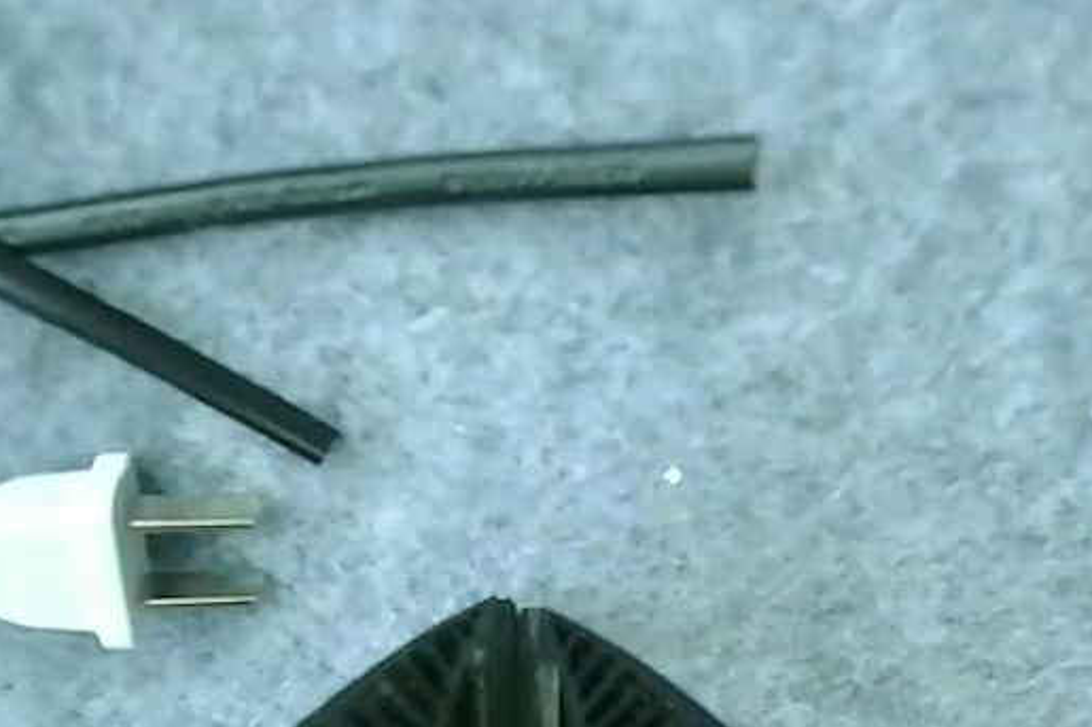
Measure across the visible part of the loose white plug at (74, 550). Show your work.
Physical span ≈ 2.0 cm
Opposite edges: (74, 471), (74, 632)
Span in the image = 632 − 471 = 161 px
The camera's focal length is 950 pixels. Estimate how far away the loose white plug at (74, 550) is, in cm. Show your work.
Distance = focal length × physical span / span in the image = 950 × 2.0 / 161 = 11.8 cm
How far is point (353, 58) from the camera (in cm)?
9.8
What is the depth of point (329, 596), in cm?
13.1
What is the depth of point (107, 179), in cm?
10.4
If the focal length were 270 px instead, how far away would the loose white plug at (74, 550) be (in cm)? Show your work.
Distance = focal length × physical span / span in the image = 270 × 2.0 / 161 = 3.4 cm
